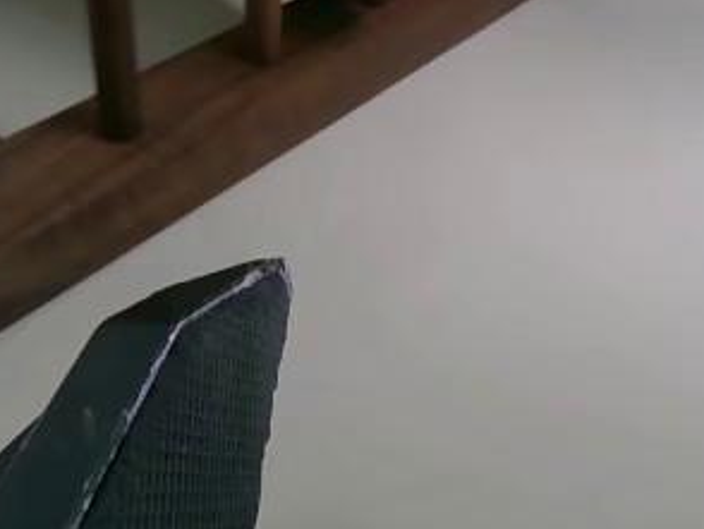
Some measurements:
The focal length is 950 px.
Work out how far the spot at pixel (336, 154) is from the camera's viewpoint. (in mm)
220 mm

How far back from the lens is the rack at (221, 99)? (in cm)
20.0 cm

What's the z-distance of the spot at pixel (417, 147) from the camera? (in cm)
22.5 cm

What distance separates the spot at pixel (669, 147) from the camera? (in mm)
233 mm

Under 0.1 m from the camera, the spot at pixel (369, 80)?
No

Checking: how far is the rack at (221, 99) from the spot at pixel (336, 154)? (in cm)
3.2 cm

